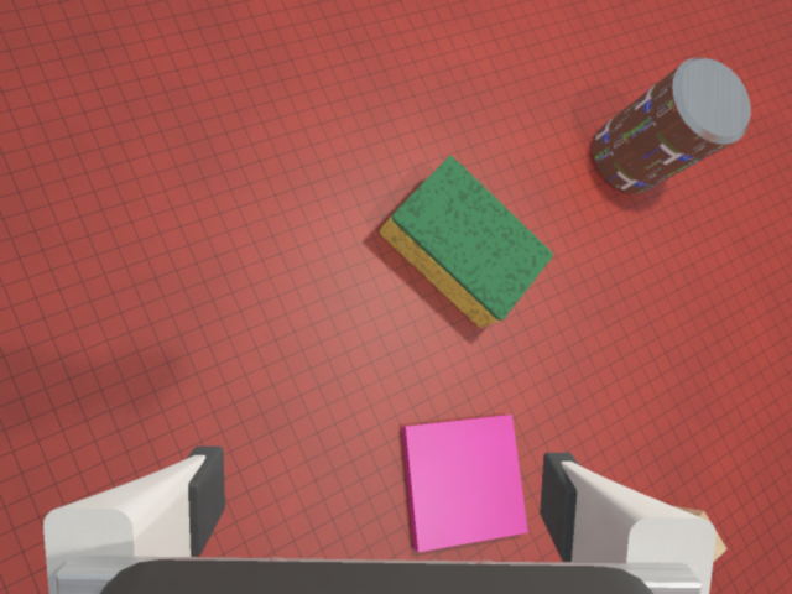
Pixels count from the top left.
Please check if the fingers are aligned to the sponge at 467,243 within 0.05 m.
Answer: no
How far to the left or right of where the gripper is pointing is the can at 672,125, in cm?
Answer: right 22.1 cm
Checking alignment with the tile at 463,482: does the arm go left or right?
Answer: right
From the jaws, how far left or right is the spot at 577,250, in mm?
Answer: right 167 mm
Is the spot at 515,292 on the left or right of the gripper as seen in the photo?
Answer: right
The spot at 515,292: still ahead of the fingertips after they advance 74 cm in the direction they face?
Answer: no
